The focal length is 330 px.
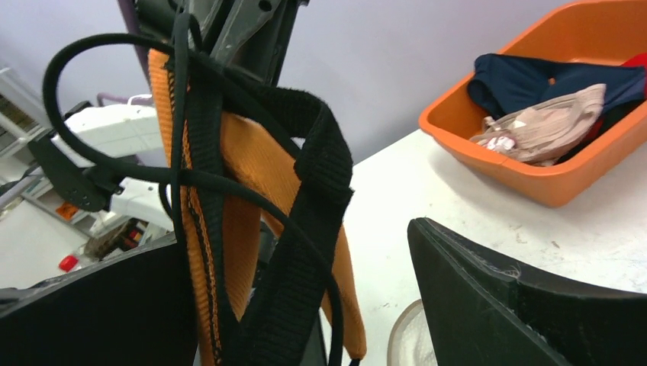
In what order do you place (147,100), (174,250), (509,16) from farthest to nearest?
(509,16), (147,100), (174,250)

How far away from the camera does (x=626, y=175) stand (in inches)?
17.16

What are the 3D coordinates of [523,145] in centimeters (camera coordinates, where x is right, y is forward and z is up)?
(28.1, 45.7, 5.2)

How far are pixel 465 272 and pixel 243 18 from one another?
0.160 meters

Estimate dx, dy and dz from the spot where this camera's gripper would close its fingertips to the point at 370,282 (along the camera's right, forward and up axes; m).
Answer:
(0.082, 0.382, -0.142)

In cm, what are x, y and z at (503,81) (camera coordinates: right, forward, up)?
(31.2, 56.3, 17.4)

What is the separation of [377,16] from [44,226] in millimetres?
2409

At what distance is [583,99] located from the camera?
1.356ft

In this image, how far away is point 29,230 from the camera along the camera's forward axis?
198.0cm

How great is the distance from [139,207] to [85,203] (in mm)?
69

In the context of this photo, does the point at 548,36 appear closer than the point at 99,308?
No

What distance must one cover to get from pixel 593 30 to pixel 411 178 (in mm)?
402

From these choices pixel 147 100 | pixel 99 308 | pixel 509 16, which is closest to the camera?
pixel 99 308

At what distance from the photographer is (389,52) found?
68.3 centimetres

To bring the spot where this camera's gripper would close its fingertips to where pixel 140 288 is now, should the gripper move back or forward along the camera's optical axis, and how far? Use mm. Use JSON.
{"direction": "back", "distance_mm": 68}

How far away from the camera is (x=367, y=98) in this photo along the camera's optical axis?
0.733 m

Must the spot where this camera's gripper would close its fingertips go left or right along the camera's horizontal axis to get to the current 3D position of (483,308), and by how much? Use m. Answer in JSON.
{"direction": "right", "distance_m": 0.044}

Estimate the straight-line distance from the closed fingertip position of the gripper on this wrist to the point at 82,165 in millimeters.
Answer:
408

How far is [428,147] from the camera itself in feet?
2.254

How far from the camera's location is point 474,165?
1.789 ft

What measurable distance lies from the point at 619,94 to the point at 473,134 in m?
0.213

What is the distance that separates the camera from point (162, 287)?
0.306 ft

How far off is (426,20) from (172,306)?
713 millimetres

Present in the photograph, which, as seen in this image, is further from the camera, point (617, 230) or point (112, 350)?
point (617, 230)

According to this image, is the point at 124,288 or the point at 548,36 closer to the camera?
the point at 124,288

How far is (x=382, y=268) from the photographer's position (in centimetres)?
53.7

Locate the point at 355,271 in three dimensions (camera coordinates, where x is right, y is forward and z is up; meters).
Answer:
(0.059, 0.561, -0.150)
